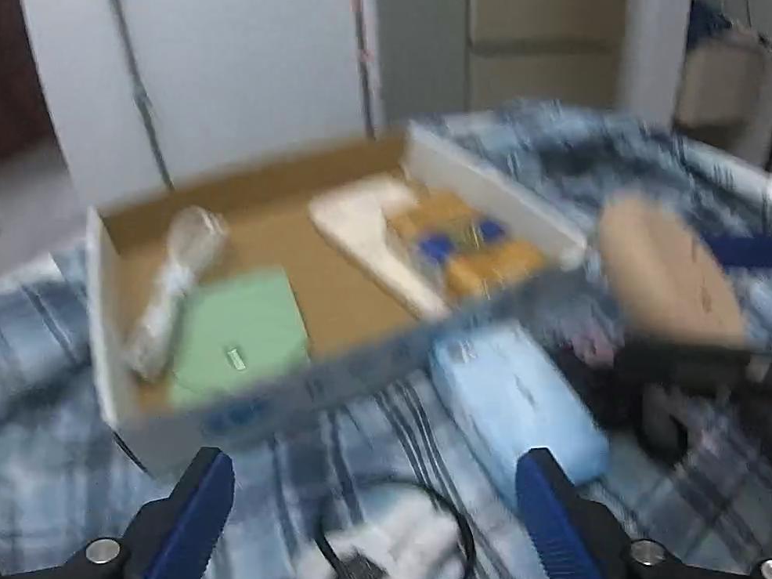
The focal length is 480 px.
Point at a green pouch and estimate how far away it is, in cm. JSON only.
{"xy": [241, 331], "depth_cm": 23.7}
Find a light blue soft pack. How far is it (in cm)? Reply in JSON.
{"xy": [498, 384], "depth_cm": 18.6}
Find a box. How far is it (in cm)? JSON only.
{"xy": [333, 288], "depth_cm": 27.1}
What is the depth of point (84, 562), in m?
0.065
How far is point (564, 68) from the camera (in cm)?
100.5
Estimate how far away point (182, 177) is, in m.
1.244
